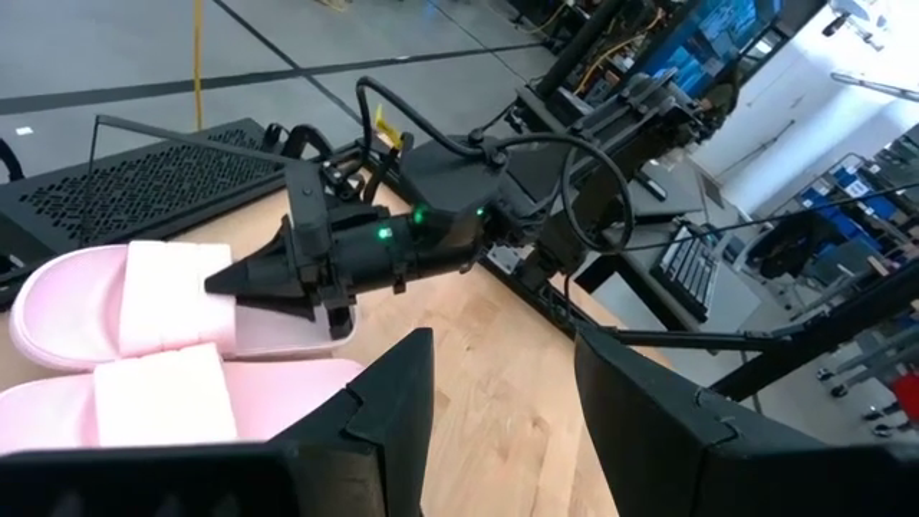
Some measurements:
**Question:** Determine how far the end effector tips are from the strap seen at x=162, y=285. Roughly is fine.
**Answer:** 33 cm

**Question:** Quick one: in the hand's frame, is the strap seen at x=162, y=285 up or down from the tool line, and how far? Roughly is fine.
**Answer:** down by 8 cm

